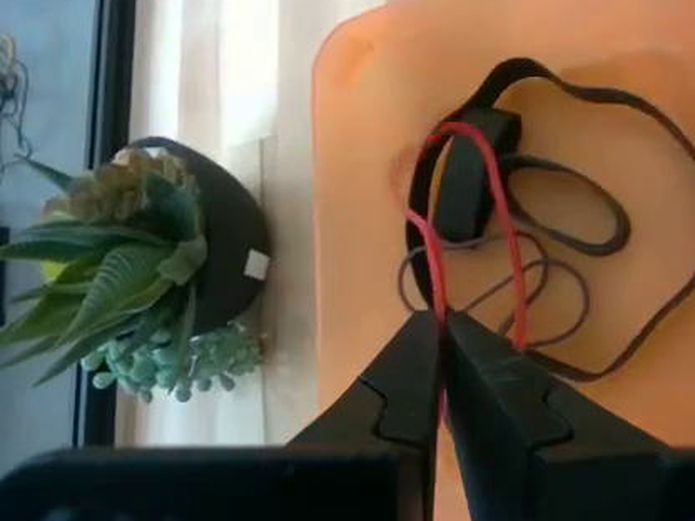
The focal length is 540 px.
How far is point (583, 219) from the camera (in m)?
0.200
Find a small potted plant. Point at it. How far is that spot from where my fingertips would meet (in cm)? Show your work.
Where the fingertips would meet: pixel (442, 335), depth ≈ 11.0 cm
Small potted plant: pixel (147, 236), depth ≈ 21.4 cm
Forward = object depth - fingertip depth = 21.4 - 11.0 = 10.4 cm
Right of the fingertips ≈ -10.7 cm
Down from the fingertips ≈ -2.1 cm
Distance = sqrt(forward^2 + right^2 + down^2) = sqrt(10.4^2 + (-10.7)^2 + (-2.1)^2) = 15.1 cm
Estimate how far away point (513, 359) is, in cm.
8.2
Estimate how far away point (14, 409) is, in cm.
202.8
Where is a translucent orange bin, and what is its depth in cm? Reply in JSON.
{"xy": [597, 4], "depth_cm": 17.4}
